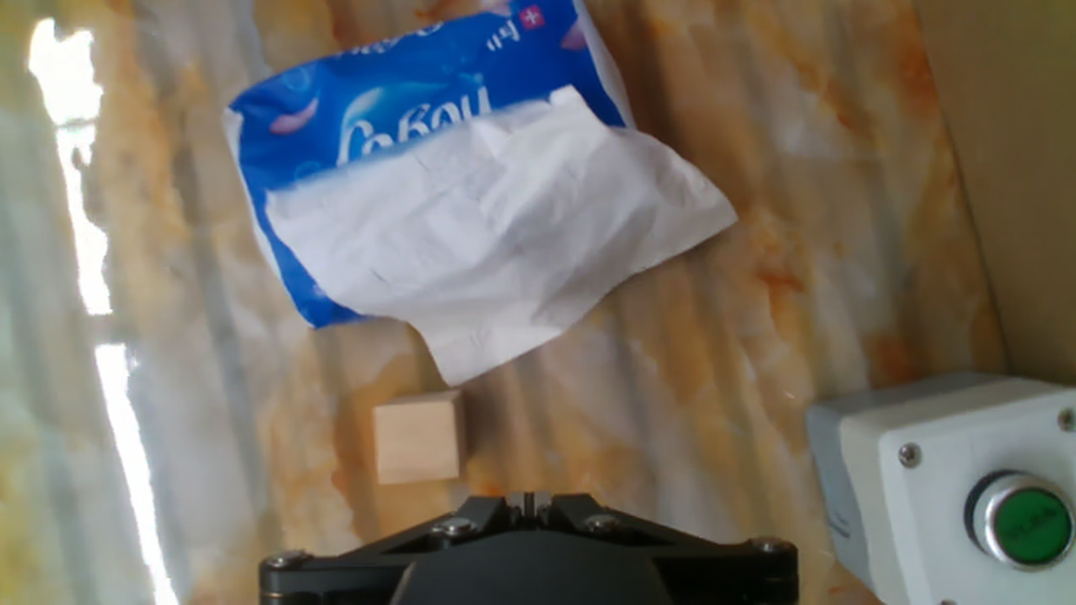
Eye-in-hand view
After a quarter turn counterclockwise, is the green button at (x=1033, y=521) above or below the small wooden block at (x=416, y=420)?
Above
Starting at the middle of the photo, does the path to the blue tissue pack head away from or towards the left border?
Towards
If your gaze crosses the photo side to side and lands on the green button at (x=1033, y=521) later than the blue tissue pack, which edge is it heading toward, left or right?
Right
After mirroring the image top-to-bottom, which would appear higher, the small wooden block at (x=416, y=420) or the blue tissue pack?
The small wooden block
